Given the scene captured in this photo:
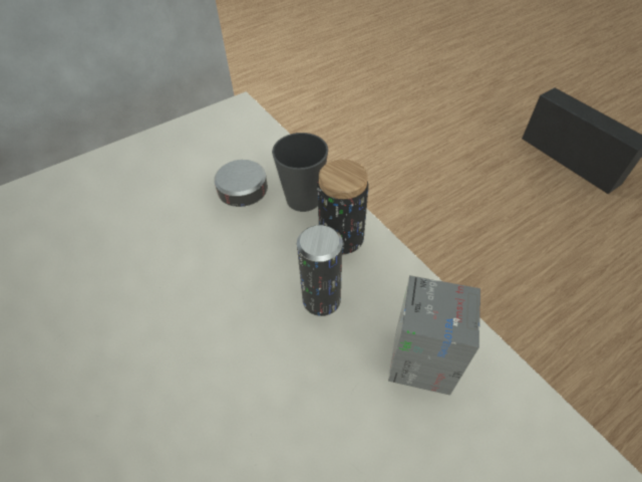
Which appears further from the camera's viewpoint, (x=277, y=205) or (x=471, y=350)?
(x=277, y=205)

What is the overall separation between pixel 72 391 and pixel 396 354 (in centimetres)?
39.4

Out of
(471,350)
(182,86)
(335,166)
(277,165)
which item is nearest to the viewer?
(471,350)

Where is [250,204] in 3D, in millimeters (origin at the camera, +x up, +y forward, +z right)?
(60, 714, -115)

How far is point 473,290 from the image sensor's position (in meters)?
0.457

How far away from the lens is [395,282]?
62.2 cm

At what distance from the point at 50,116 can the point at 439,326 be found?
81.5cm

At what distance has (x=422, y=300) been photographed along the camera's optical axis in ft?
1.478

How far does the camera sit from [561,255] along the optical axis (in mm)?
1725

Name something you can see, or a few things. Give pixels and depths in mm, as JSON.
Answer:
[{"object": "jar", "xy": [344, 201], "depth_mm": 562}, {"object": "can", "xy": [320, 269], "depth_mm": 500}, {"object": "cup", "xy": [300, 179], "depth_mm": 640}]

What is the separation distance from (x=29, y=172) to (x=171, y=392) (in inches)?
24.47

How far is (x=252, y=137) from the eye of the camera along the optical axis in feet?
2.729

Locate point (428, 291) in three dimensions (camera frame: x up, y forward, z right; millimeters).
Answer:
(-53, 457, 113)

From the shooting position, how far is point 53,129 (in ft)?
2.794

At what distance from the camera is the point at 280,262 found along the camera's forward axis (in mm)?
648

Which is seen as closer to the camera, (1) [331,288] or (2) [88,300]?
(1) [331,288]

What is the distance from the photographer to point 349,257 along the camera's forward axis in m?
0.651

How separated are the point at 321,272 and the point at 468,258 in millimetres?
1352
